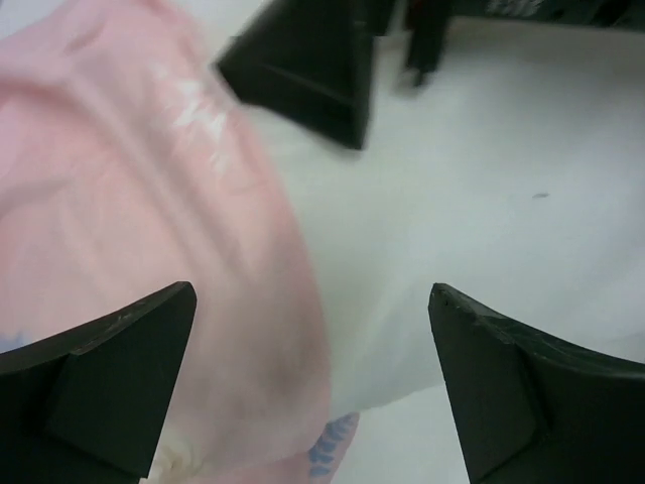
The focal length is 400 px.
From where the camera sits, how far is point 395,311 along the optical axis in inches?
7.29

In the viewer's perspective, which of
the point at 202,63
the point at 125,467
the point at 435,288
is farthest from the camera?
the point at 202,63

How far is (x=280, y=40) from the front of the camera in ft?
0.472

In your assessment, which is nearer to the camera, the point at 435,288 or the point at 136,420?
the point at 136,420

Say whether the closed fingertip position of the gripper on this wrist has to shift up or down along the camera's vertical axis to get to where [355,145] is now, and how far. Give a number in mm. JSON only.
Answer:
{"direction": "up", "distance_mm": 60}

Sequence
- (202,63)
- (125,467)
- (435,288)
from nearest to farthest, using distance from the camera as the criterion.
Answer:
(125,467) → (435,288) → (202,63)

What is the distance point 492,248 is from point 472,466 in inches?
3.90

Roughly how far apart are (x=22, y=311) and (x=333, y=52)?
19.0 cm

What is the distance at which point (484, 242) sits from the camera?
17.8 cm

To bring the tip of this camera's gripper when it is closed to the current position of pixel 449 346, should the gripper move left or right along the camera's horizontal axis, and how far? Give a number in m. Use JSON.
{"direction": "right", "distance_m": 0.046}

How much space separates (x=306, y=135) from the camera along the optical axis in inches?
7.20

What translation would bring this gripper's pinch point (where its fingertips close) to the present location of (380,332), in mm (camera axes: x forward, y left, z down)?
(38, -32, 24)

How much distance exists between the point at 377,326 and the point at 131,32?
7.11 inches

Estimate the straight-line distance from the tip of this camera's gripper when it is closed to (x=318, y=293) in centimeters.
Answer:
3.8

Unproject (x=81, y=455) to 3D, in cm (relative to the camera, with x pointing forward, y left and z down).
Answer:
(8.2, 5.1, 4.4)

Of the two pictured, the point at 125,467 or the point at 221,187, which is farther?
the point at 221,187

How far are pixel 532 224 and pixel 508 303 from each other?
0.038 m

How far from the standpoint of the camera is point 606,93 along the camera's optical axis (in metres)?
0.171

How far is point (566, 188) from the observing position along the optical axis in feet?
0.564

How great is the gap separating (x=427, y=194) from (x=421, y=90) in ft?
0.154

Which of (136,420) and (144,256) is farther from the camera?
(144,256)

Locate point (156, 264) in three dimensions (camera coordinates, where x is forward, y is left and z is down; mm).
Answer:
(188, 81, 8)

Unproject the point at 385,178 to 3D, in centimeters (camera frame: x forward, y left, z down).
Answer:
(17.9, -2.7, -3.1)

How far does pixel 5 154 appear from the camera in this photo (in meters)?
0.186

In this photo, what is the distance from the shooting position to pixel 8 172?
0.186 metres

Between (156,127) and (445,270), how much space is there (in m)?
0.149

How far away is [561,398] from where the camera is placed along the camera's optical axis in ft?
0.221
